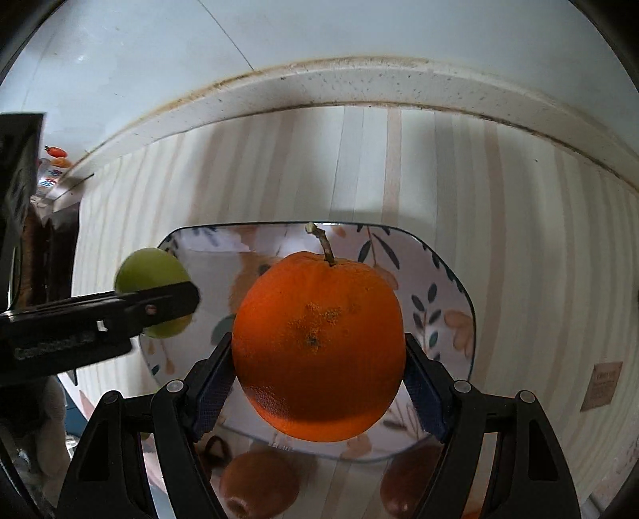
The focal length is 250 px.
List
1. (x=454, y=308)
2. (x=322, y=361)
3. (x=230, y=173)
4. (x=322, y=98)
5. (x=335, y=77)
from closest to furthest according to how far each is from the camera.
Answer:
(x=322, y=361)
(x=454, y=308)
(x=335, y=77)
(x=322, y=98)
(x=230, y=173)

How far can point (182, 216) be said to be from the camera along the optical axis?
216 mm

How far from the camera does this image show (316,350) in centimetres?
7.2

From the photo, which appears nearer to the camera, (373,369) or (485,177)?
(373,369)

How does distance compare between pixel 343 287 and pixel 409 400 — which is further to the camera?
pixel 409 400

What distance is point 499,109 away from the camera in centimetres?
12.9

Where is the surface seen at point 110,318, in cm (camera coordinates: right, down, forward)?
(-7.3, 1.7, 6.3)

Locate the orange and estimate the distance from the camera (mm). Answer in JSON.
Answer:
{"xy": [318, 353], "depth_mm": 72}

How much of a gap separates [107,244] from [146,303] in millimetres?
290

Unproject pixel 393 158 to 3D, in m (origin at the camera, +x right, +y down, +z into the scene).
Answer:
(0.057, -0.085, 0.166)

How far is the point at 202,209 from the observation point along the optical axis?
20.9cm

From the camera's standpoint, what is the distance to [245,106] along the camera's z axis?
0.193 metres

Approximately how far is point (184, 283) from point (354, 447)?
0.150 metres

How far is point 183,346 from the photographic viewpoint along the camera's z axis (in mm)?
193

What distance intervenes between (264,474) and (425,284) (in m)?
0.177

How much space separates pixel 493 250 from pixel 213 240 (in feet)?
0.680

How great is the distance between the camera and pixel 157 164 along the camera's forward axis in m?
0.239

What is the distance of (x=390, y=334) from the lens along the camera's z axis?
7.8 cm
